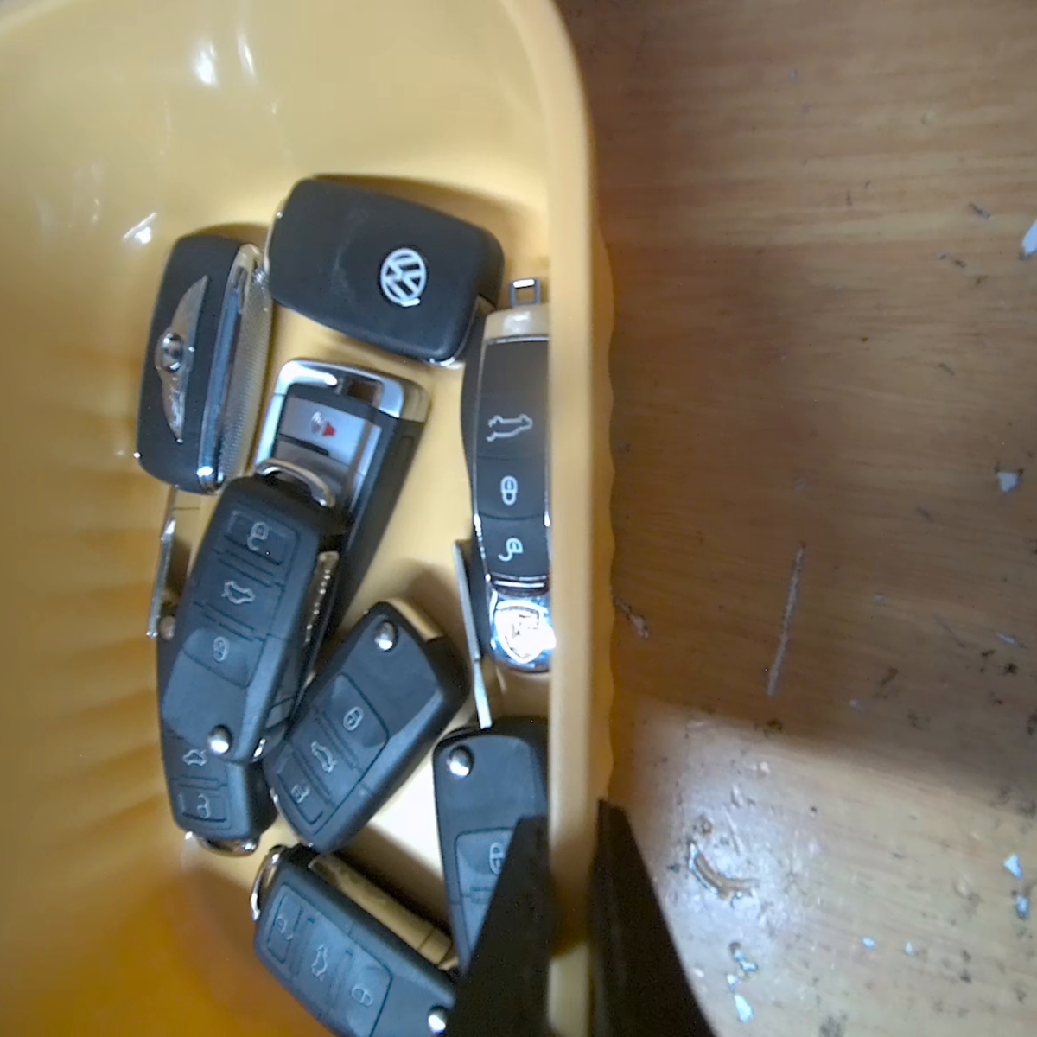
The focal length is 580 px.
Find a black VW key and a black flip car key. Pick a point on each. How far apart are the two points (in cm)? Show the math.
Black VW key: pixel (251, 613), depth ≈ 13.8 cm
Black flip car key: pixel (211, 318), depth ≈ 15.0 cm
Offset across the image ≈ 7.1 cm
Depth offset = 15.0 − 13.8 = 1.2 cm
Distance = √(offset across the image² + depth offset²) = √(7.1² + 1.2²) = 7.2 cm
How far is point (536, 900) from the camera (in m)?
0.07
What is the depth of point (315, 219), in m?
0.14
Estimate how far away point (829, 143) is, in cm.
12.4
